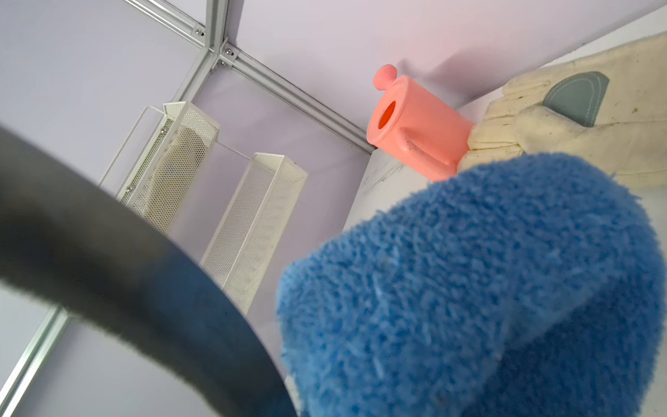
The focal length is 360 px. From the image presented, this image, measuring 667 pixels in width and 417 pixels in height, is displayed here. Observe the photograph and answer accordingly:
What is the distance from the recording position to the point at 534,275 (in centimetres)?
6.0

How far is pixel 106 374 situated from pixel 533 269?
78.0 cm

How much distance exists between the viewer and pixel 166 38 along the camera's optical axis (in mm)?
721

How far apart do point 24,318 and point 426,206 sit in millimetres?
780

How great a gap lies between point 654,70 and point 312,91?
61.6cm

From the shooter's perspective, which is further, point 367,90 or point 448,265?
point 367,90

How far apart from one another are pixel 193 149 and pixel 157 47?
0.25 m

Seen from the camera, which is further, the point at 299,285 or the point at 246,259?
the point at 246,259

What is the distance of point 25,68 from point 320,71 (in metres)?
0.50

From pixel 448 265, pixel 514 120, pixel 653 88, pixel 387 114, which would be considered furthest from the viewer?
pixel 387 114

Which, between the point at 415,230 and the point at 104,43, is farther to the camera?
the point at 104,43

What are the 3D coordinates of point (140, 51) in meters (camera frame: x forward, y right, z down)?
(0.707, -0.361, -0.280)

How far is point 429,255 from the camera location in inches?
2.43

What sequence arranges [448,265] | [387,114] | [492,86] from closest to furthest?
1. [448,265]
2. [387,114]
3. [492,86]

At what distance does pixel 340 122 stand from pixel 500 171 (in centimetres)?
76.7

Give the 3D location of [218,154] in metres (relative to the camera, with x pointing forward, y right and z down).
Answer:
(0.734, -0.225, -0.102)

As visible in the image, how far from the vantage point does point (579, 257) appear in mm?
62

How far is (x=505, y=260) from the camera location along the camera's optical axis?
0.06m

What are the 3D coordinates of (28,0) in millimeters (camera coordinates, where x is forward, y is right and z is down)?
(657, -519, -335)

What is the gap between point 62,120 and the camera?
0.66 meters

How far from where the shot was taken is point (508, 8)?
382mm

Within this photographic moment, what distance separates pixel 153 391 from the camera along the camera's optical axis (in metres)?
0.69

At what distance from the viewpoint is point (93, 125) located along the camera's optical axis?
678 millimetres
